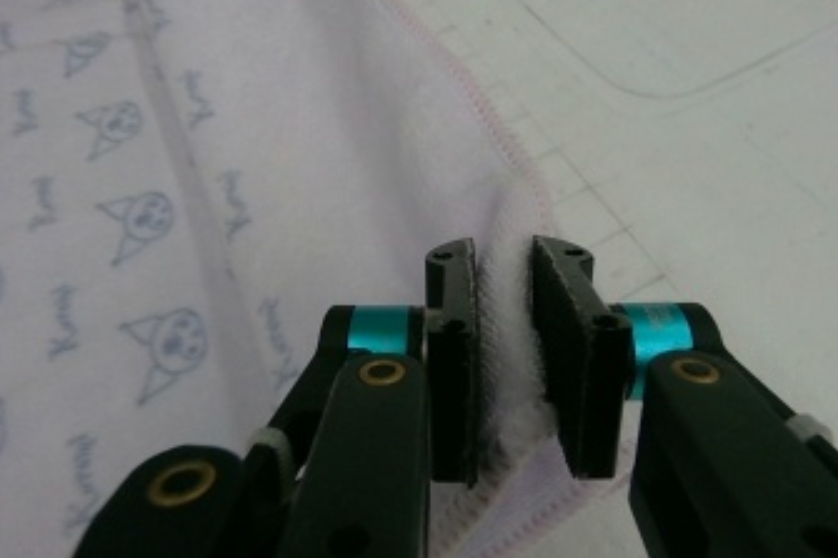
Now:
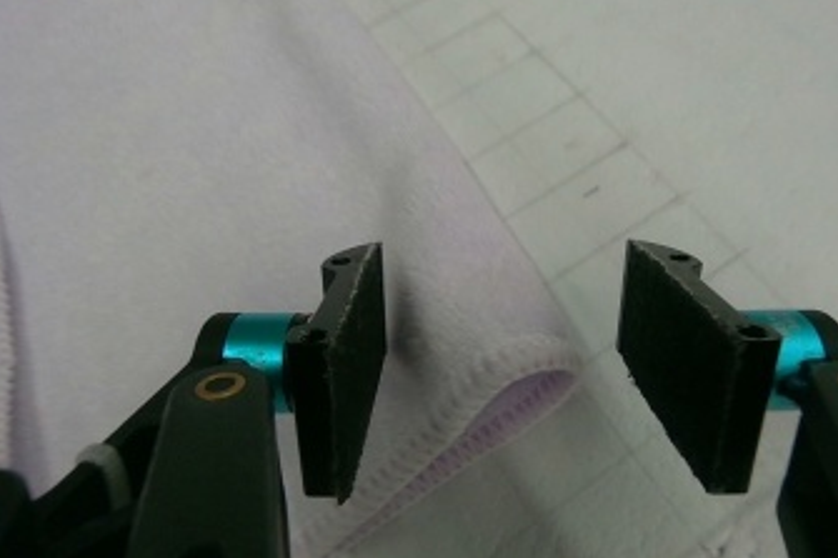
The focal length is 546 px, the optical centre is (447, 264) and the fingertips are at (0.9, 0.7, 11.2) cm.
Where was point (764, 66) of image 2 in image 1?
[779, 218]
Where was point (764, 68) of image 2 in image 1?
[779, 220]
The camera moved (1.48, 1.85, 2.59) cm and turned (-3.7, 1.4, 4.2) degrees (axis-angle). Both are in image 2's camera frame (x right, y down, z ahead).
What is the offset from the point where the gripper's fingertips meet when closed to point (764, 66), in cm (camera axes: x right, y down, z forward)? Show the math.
Same point in image 1: (779, 218)
Lens distortion: small
Without the rotation = (779, 218) rotated by (3.7, -1.4, -4.2) degrees = (758, 160)
Disparity in y = 160 − 66 = 94 px
Pixels from centre = 160 − 264 = -104 px
Depth = (focal length × move down − pixels from centre × move ahead) ÷ disparity = (546 × 1.85 − (-104) × 2.59) ÷ 94 = (1010.1 − (-269.36)) ÷ 94 = 1279.46 ÷ 94 = 13.6 cm
Right of the camera = (x − centre x) × depth ÷ focal length = (764 − 447) × 13.6 ÷ 546 = 7.9 cm
Down from the camera = (y − centre y) × depth ÷ focal length = (66 − 264) × 13.6 ÷ 546 = -4.9 cm
From the fingertips = (right, down, depth) − fingertips = (7.9, -4.9, 13.6) − (0.9, 0.7, 11.2) = (7.0, -5.6, 2.4) cm
Would the fingertips close on that exact spot? no
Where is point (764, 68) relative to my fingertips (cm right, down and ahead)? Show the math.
Same point in image 1: (779, 220)
Lens distortion: small
Without the rotation = (779, 220) rotated by (3.7, -1.4, -4.2) degrees = (758, 162)
Disparity in y = 162 − 68 = 94 px
Pixels from centre = 162 − 264 = -102 px
Depth = (focal length × move down − pixels from centre × move ahead) ÷ disparity = (546 × 1.85 − (-102) × 2.59) ÷ 94 = (1010.1 − (-264.18)) ÷ 94 = 1274.28 ÷ 94 = 13.6 cm
Right of the camera = (x − centre x) × depth ÷ focal length = (764 − 447) × 13.6 ÷ 546 = 7.9 cm
Down from the camera = (y − centre y) × depth ÷ focal length = (68 − 264) × 13.6 ÷ 546 = -4.9 cm
From the fingertips = (right, down, depth) − fingertips = (7.9, -4.9, 13.6) − (0.9, 0.7, 11.2) = (7.0, -5.6, 2.4) cm
Would the fingertips close on that exact spot? no
